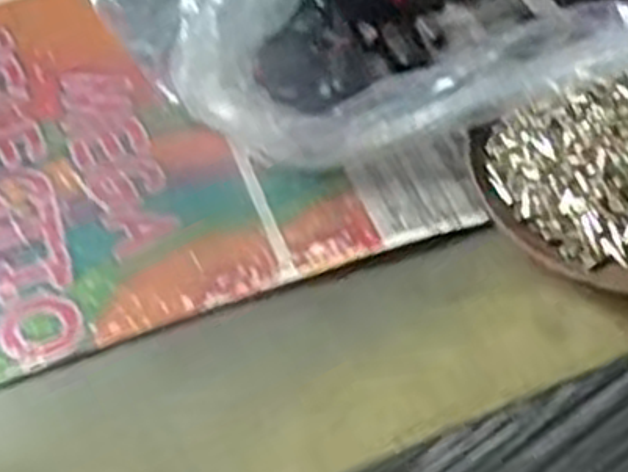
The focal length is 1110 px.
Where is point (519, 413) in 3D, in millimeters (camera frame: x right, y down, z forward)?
(54, 46, 291)

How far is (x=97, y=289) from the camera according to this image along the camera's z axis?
34.1 cm

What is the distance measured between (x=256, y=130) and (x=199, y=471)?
0.105m

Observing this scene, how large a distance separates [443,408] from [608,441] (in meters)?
0.045

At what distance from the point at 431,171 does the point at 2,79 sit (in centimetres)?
16.3

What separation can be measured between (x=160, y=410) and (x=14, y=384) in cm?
4.3

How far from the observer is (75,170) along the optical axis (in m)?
0.375

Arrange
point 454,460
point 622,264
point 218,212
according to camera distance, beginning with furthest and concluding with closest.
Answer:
point 218,212 → point 622,264 → point 454,460

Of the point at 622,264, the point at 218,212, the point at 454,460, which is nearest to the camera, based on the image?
the point at 454,460

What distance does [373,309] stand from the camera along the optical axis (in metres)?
0.323

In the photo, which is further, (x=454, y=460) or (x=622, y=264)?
(x=622, y=264)

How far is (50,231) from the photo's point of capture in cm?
35.9

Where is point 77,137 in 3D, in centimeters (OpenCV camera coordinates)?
(-8.0, -3.4, 38.5)

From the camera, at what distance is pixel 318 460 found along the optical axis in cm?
29.7

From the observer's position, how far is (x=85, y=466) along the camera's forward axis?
0.998 ft

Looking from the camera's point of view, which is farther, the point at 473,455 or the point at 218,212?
the point at 218,212

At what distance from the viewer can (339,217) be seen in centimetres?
34.6

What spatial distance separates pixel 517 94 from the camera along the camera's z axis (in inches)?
13.80

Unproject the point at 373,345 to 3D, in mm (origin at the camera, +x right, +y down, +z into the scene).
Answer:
(17, 31, 316)

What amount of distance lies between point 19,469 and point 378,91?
149 millimetres

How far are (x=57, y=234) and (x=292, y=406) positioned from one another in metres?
0.101

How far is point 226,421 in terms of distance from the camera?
30.8 cm
